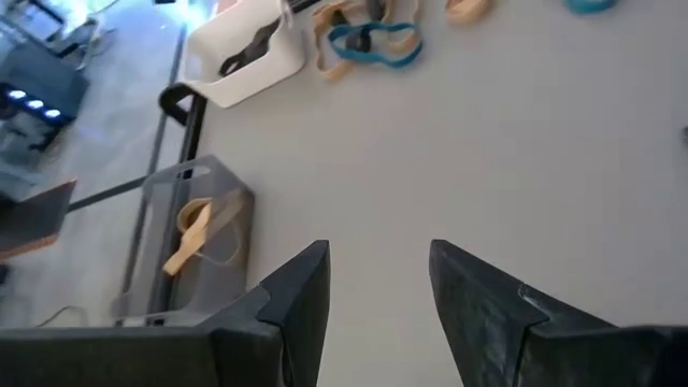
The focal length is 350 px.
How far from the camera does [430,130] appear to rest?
1.352 feet

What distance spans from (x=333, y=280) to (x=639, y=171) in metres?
0.306

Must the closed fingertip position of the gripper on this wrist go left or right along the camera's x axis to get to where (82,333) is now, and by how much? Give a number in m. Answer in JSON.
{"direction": "left", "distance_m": 0.038}

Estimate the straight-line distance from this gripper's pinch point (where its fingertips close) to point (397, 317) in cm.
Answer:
25.3

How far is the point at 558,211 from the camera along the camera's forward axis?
31.7 cm

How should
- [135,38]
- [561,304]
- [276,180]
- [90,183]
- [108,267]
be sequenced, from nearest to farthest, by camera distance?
[561,304] → [276,180] → [108,267] → [90,183] → [135,38]

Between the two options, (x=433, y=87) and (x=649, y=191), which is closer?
(x=649, y=191)

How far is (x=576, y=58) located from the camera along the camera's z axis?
371mm

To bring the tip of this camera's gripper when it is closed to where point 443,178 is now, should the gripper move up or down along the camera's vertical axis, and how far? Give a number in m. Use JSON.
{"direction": "up", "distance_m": 0.039}

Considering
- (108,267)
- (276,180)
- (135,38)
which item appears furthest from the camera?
(135,38)

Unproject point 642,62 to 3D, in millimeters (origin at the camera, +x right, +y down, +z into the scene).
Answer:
(291, -132, 340)

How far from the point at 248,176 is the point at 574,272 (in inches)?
16.28

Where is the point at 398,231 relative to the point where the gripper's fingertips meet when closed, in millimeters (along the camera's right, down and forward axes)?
(45, 18, 267)

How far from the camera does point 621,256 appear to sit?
0.283 meters

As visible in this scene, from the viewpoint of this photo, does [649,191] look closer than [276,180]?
Yes

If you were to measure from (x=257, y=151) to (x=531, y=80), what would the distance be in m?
0.374

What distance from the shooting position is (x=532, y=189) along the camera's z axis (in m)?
0.335

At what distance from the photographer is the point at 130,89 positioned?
2741mm

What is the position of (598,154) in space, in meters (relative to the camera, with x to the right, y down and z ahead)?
(0.235, -0.040, 0.323)

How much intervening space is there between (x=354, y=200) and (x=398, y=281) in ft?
0.367

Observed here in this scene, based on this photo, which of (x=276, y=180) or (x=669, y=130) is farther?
(x=276, y=180)

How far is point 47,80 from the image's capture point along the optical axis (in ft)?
9.177

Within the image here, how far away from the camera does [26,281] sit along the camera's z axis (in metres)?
2.236

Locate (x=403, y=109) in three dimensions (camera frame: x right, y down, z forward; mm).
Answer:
(72, -112, 442)

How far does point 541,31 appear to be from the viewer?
0.403 metres

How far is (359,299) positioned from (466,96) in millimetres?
264

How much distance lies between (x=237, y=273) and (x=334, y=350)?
15.2cm
